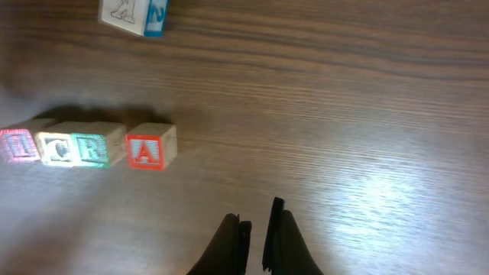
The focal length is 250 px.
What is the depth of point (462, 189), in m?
0.211
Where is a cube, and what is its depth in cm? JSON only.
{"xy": [17, 145], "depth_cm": 21.0}
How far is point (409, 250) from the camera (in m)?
0.239
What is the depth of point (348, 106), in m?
0.197
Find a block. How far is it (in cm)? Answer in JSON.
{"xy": [151, 137], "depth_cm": 19.3}
